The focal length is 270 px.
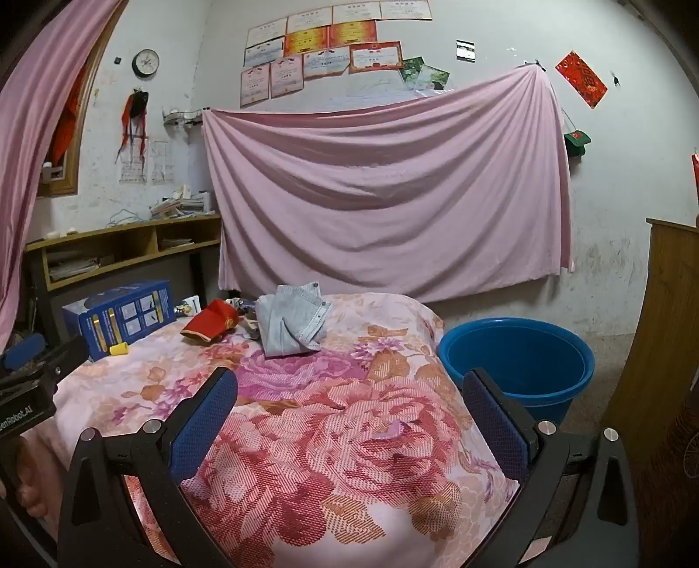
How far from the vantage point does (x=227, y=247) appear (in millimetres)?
1322

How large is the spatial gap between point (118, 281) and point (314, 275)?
1.026m

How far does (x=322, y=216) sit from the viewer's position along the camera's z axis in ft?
4.083

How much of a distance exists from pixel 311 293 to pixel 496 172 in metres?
1.153

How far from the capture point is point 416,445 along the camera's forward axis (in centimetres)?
15.3

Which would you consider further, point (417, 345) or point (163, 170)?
point (163, 170)

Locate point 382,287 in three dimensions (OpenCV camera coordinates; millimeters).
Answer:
(166, -19, 1227)

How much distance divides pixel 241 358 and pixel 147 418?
0.127 m

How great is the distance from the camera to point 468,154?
3.376 feet

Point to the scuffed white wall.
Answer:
(612,210)

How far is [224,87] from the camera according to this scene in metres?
1.191

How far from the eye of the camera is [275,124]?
1150 mm

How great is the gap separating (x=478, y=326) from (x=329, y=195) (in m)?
0.958

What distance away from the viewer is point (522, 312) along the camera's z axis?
1194 millimetres

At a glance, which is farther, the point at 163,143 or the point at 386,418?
the point at 163,143

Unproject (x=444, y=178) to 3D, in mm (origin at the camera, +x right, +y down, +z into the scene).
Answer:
(444, -512, 1093)

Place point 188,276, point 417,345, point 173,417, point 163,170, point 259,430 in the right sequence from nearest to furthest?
1. point 173,417
2. point 259,430
3. point 417,345
4. point 163,170
5. point 188,276

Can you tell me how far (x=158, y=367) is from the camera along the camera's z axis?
0.255 meters
